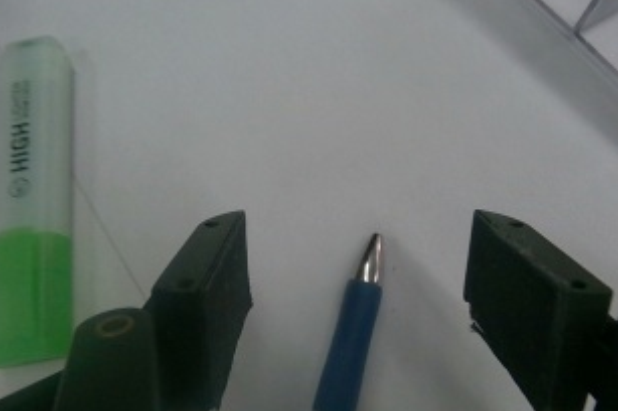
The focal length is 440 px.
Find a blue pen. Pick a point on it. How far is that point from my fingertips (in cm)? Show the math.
Where the fingertips would meet: pixel (353, 244), depth: about 11.2 cm
Blue pen: pixel (347, 349), depth: about 12.5 cm
Forward = object depth - fingertip depth = 12.5 - 11.2 = 1.3 cm
Right of the fingertips: about -0.1 cm
Down from the fingertips: about 3.1 cm
Straight-line distance = sqrt(forward^2 + right^2 + down^2) = sqrt(1.3^2 + (-0.1)^2 + 3.1^2) = 3.4 cm
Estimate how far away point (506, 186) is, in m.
0.14
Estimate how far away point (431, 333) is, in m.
0.13
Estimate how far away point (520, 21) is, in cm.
16.4
